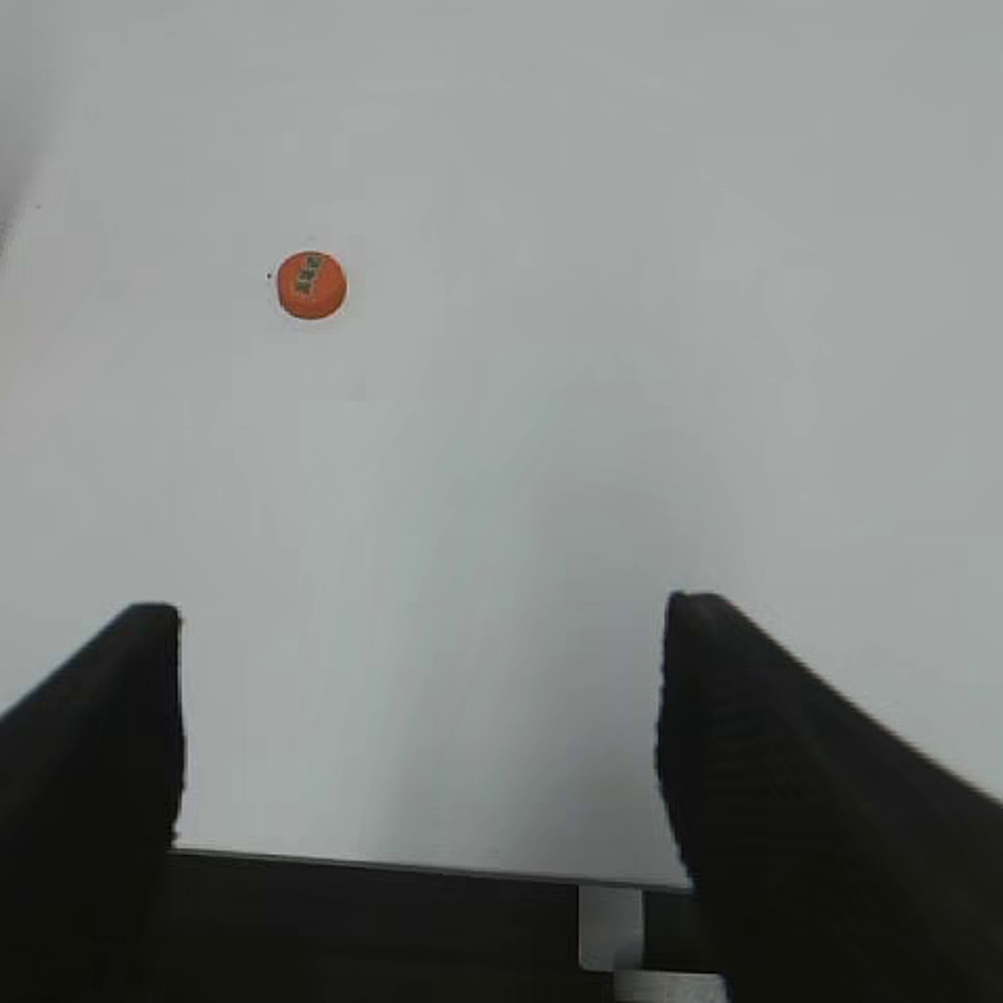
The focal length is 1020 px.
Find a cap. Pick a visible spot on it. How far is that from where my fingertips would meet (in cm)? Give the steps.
Where the fingertips would meet: pixel (427, 677), depth ≈ 12.1 cm
Cap: pixel (310, 283), depth ≈ 43.8 cm
Ahead = object depth - fingertip depth = 43.8 - 12.1 = 31.7 cm
Right of the fingertips ≈ -5.3 cm
Down from the fingertips ≈ -10.2 cm
Total distance = sqrt(ahead^2 + right^2 + down^2) = sqrt(31.7^2 + (-5.3)^2 + (-10.2)^2) = 33.7 cm
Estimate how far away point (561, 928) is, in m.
0.39
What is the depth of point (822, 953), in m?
0.08
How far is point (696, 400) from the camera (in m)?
0.43
